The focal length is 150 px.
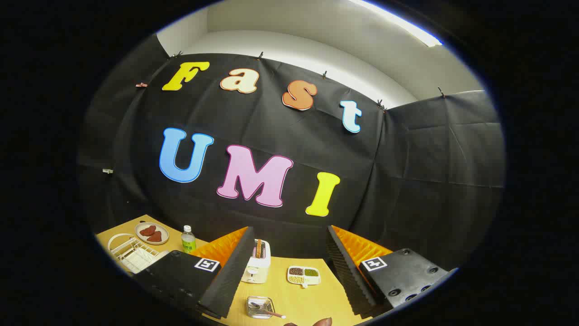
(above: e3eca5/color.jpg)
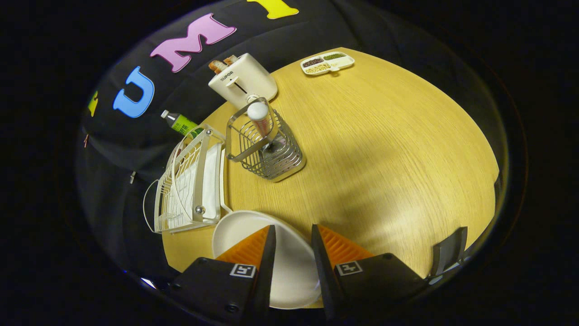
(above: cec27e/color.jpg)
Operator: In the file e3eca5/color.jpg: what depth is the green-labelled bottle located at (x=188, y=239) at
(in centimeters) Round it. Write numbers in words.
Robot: thirty-eight centimetres
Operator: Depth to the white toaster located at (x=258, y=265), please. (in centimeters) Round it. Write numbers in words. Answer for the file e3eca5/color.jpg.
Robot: thirty-seven centimetres
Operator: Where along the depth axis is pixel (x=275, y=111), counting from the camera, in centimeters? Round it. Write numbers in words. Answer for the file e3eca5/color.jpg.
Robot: seventy-five centimetres
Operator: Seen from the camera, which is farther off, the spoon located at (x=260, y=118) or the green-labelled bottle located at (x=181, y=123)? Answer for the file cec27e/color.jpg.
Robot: the green-labelled bottle
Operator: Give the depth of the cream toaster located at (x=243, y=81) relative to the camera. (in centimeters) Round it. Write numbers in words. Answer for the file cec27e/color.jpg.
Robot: twenty-six centimetres
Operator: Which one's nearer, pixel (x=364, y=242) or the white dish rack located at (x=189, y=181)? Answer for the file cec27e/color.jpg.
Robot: pixel (x=364, y=242)
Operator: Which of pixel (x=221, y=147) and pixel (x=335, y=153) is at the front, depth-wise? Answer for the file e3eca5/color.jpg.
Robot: pixel (x=221, y=147)
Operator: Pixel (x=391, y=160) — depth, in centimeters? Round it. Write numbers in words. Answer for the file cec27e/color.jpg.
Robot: fifteen centimetres
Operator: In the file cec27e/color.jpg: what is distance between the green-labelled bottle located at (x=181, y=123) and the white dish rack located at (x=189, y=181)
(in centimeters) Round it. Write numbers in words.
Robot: twenty-two centimetres
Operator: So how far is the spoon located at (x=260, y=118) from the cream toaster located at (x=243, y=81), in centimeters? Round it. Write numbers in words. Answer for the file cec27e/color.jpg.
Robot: twenty-eight centimetres
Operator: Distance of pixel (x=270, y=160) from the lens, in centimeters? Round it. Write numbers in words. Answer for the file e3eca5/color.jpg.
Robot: seventy-four centimetres
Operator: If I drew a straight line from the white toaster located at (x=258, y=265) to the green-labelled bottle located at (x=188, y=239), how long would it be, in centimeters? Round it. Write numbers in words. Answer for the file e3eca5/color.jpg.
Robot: twenty-eight centimetres
